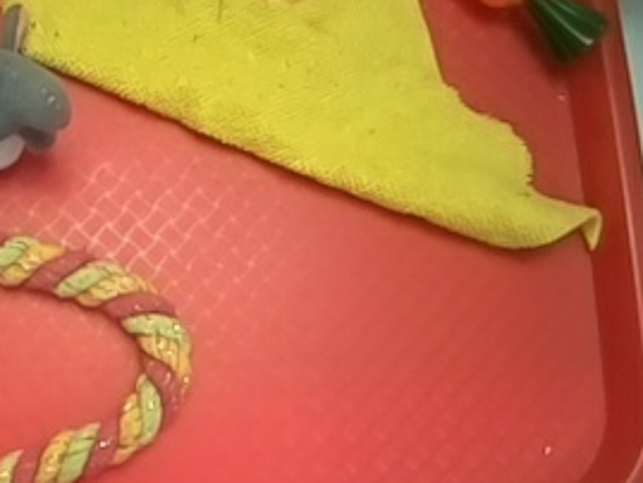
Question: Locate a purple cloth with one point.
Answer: not in frame

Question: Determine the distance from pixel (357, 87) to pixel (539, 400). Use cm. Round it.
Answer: 13 cm

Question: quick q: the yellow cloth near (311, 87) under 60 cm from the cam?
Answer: yes

